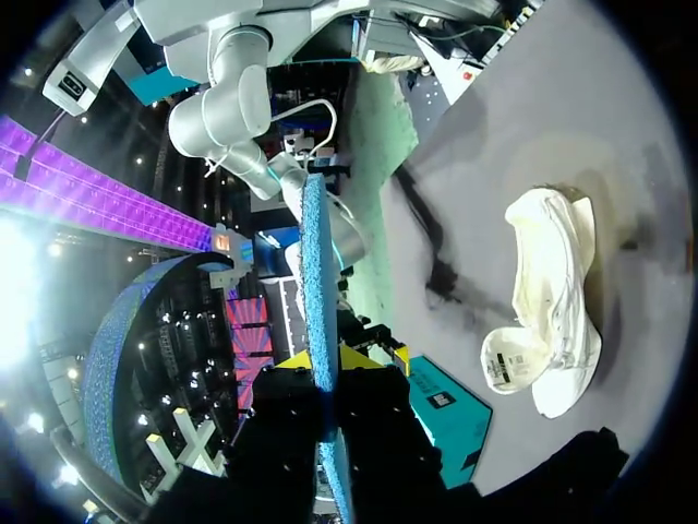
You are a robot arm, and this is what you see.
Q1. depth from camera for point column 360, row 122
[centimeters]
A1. Depth: 346.6 centimeters.

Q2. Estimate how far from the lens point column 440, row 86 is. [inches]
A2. The camera is 50.0 inches from point column 440, row 86.

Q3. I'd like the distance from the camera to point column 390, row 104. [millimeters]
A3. Depth: 2192 millimeters.

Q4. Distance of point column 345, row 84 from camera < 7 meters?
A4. Yes

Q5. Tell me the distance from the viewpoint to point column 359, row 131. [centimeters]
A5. The camera is 358.5 centimeters from point column 359, row 131.

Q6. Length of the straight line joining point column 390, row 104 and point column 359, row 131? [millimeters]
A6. I'd say 1484 millimeters.

